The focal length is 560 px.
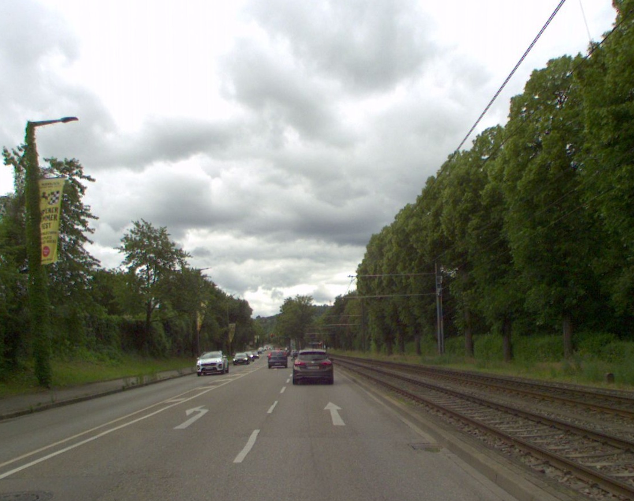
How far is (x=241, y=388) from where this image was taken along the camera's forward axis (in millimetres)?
21486

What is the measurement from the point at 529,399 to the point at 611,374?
4.10 meters

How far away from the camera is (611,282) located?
23.5 m

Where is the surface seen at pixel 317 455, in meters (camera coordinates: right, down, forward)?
(0.02, 2.86, 7.57)

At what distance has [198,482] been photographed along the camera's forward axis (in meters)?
6.22

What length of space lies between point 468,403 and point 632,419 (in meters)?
5.09

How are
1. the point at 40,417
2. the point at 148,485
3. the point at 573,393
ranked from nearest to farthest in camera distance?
1. the point at 148,485
2. the point at 40,417
3. the point at 573,393

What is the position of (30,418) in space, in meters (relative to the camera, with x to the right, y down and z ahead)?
(-7.57, 4.36, 14.17)

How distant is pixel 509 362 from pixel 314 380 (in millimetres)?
13147

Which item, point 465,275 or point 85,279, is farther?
point 465,275

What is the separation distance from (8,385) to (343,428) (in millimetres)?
16624

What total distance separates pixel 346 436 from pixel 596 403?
7.17 meters

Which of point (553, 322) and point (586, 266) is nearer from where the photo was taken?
point (586, 266)

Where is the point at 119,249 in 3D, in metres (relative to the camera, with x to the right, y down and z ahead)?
(-16.74, 0.10, 47.94)

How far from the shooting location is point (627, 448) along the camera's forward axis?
320 inches

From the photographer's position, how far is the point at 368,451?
796 cm

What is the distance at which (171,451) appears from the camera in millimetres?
8155

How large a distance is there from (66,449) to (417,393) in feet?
43.7

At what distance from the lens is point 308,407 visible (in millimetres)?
14176

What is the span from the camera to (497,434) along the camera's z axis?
9.65 metres

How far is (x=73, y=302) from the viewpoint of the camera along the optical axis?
24389mm

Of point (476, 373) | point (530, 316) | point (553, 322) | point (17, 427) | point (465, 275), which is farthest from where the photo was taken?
point (465, 275)
